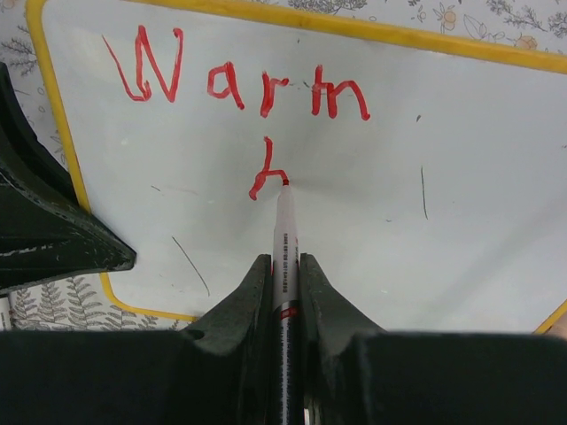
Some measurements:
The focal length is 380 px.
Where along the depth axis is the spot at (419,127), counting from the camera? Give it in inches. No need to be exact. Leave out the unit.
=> 7
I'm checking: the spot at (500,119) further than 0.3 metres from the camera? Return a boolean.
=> False
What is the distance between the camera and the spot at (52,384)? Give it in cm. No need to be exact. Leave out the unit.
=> 3
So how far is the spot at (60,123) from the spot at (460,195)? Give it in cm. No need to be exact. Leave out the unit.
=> 19
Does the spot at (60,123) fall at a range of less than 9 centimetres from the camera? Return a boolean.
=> False
